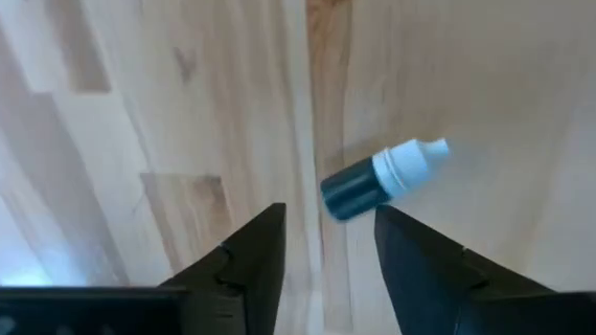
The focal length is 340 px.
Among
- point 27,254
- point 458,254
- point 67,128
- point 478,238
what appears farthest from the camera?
point 27,254

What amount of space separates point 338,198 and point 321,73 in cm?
4.8

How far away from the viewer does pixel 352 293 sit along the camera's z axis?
17.3 centimetres

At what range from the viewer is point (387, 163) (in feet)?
0.416

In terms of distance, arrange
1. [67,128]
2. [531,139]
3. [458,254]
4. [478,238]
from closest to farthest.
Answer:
[458,254], [531,139], [478,238], [67,128]

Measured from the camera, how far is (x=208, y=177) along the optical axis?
15.8cm

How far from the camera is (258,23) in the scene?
0.121m

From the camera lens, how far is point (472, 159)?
5.00 inches

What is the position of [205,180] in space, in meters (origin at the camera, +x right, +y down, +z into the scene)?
(-0.043, 0.006, 0.159)

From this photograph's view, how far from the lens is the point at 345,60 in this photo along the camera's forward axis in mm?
120

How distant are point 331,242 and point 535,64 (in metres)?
0.107

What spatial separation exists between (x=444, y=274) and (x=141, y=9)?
0.134 meters

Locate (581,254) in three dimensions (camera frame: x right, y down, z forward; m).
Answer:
(0.117, 0.036, 0.135)

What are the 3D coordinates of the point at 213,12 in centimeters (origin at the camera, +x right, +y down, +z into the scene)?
(-3.0, -5.6, 12.2)

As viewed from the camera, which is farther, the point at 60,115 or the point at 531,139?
the point at 60,115

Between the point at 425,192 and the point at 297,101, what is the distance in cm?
6.4

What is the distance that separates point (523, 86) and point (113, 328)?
129mm

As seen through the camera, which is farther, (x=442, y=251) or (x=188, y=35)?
(x=188, y=35)

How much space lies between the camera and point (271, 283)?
0.080 meters

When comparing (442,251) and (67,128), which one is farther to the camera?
(67,128)

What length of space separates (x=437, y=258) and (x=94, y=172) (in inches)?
6.58

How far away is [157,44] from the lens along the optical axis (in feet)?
0.436

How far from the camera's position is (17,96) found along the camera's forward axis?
0.525 feet
